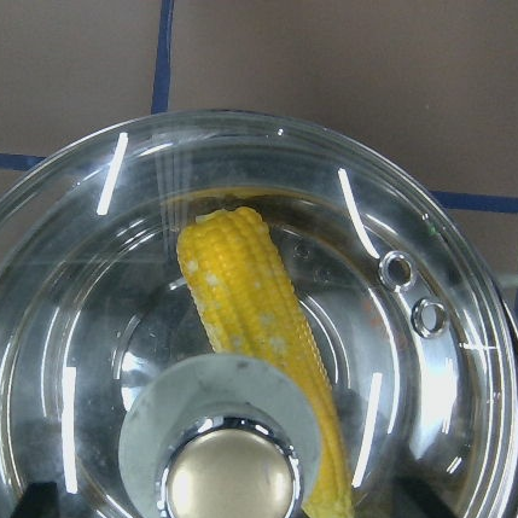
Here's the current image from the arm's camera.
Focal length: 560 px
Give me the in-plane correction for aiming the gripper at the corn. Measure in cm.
That's 1.2cm to the right and 5.7cm up.

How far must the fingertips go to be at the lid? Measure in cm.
12.3cm away.

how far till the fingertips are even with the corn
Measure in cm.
Approximately 10.7cm.

